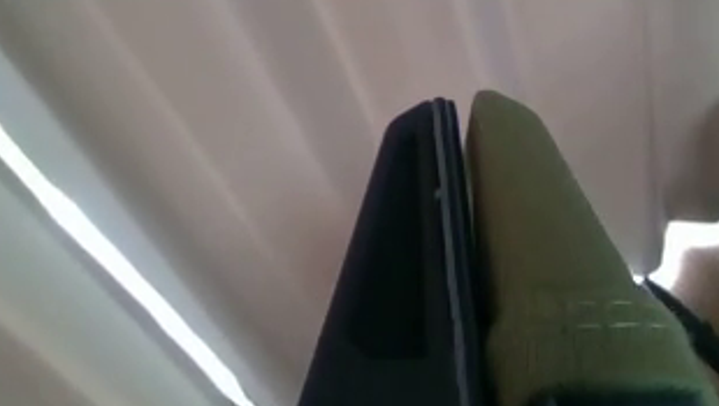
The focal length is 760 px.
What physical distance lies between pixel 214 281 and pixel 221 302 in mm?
25

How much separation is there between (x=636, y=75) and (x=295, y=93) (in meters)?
0.480

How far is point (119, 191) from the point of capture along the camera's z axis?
23.62 inches

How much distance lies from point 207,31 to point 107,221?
17.1cm

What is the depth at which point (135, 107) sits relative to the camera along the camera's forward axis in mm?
640

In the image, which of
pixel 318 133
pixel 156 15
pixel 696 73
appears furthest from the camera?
pixel 696 73

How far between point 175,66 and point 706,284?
91.4cm

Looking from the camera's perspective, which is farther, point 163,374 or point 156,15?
point 163,374

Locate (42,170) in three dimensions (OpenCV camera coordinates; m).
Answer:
(-0.230, -0.025, 0.563)

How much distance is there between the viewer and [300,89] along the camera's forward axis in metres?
0.671

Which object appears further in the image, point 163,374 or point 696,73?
point 696,73

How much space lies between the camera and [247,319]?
0.808 metres

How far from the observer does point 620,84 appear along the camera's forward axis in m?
0.918

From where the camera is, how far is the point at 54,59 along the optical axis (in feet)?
1.848

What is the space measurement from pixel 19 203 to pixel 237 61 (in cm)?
19.6

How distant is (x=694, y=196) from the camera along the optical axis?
1168 mm

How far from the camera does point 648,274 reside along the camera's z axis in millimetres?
1218

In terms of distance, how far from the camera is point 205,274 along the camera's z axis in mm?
734

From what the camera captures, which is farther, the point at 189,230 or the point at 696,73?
the point at 696,73

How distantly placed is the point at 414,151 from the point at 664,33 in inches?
35.80

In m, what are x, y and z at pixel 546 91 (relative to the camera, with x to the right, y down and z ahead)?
(0.219, -0.132, 0.877)

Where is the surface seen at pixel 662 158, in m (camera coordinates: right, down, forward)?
(0.434, -0.064, 1.064)

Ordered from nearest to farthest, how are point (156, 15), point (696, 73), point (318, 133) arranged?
point (156, 15), point (318, 133), point (696, 73)
